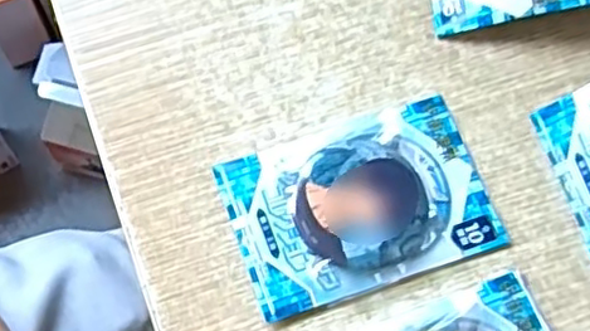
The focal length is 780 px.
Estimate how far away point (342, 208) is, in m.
0.31
